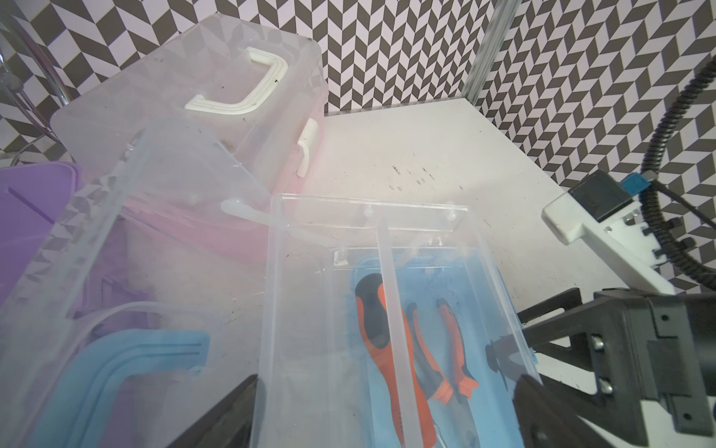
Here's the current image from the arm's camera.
Operator: What is the separation between the fingertips and the handle at (259, 56)?
Robot: 0.325 m
